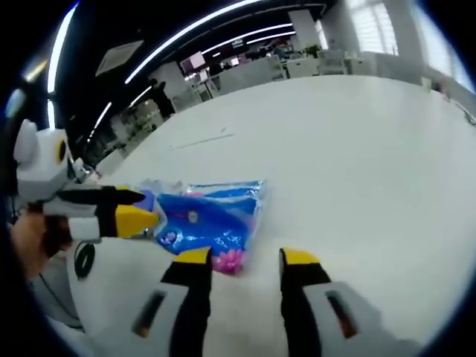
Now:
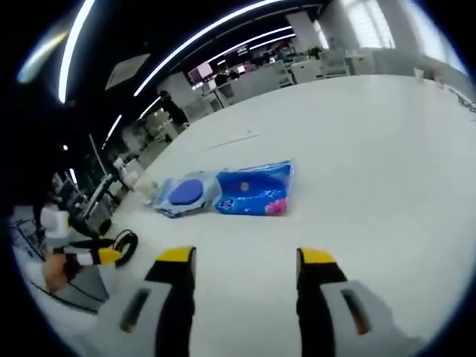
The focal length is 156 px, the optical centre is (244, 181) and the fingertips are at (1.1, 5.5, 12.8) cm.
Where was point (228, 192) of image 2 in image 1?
[173, 220]
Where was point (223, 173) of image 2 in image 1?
[166, 196]
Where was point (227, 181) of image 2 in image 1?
[171, 207]
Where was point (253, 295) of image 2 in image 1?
out of view
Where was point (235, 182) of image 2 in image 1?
[181, 210]
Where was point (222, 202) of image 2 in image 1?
[164, 234]
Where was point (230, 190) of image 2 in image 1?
[175, 219]
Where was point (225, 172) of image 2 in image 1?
[170, 195]
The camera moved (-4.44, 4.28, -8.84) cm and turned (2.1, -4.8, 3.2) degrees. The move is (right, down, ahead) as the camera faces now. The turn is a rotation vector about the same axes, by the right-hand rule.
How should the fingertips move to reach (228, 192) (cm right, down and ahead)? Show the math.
Same point in image 1: (173, 220)
Lens distortion: too large to triangulate
Estimated depth ~ 27.7 cm
Right of the camera = (x - centre x) * depth / focal length = (228 - 244) * 27.7 / 156 = -2.8 cm
Down from the camera = (y - centre y) * depth / focal length = (192 - 181) * 27.7 / 156 = 2.0 cm
Offset = (right, down, depth) - fingertips = (-2.8, 2.0, 27.7) - (1.1, 5.5, 12.8) = (-3.9, -3.5, 14.9) cm
Between the fingers? no
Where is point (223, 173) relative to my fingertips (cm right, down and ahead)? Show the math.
Same point in image 1: (166, 196)
Lens distortion: too large to triangulate
Estimated depth ~ 26.8 cm
Right of the camera = (x - centre x) * depth / focal length = (223 - 244) * 26.8 / 156 = -3.6 cm
Down from the camera = (y - centre y) * depth / focal length = (173 - 181) * 26.8 / 156 = -1.4 cm
Offset = (right, down, depth) - fingertips = (-3.6, -1.4, 26.8) - (1.1, 5.5, 12.8) = (-4.7, -6.9, 14.0) cm
Between the fingers? no
